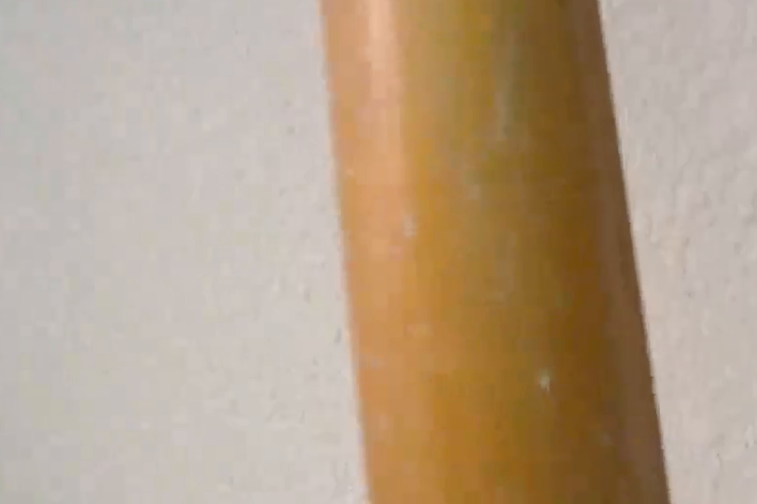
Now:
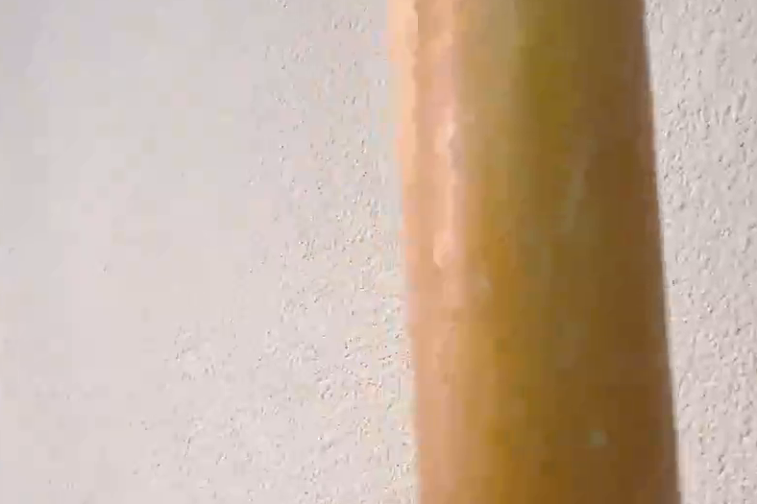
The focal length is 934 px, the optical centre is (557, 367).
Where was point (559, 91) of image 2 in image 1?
moved
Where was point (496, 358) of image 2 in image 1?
moved
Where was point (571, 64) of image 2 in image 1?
moved
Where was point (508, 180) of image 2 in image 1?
moved
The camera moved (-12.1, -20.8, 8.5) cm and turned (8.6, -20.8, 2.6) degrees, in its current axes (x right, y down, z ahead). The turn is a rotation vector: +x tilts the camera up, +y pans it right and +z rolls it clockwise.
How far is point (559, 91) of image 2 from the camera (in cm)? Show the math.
In image 1: it moved, so can't triangulate
Depth by eye ~ 8.1 cm
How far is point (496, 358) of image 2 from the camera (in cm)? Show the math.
In image 1: it moved, so can't triangulate
Depth by eye ~ 7.9 cm
